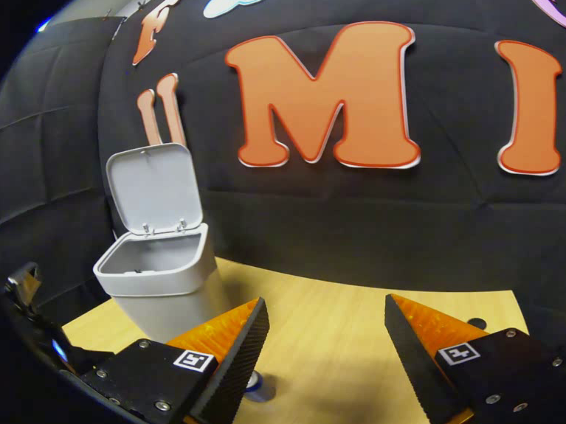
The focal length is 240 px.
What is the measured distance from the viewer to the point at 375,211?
1.435 feet

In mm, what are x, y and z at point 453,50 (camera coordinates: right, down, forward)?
(257, -290, 212)

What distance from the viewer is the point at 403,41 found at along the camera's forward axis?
0.24 m

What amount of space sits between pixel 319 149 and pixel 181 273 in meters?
0.34

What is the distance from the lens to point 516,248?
0.32 metres

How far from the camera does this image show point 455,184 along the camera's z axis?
0.33 metres

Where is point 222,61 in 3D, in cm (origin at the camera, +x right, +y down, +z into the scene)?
(-14.8, -36.5, 40.8)

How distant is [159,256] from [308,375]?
16.33 inches

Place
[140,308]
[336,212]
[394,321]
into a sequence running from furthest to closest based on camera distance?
[336,212]
[140,308]
[394,321]

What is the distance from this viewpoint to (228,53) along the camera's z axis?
0.39 m

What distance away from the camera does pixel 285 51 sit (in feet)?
1.11

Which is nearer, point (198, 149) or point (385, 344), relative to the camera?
point (385, 344)

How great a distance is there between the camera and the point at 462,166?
312mm

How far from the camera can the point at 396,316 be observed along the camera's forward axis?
117mm

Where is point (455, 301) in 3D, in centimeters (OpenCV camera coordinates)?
(41.2, 26.3, 43.0)

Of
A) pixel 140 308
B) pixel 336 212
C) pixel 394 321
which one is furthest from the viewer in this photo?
pixel 336 212

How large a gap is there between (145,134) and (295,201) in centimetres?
56.7

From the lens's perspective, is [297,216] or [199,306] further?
[297,216]

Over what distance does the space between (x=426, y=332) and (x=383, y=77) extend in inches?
15.23

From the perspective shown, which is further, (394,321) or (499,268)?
(499,268)

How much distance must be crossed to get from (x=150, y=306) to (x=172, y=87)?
590mm

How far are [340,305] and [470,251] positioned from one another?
338 mm

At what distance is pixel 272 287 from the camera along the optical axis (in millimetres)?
633
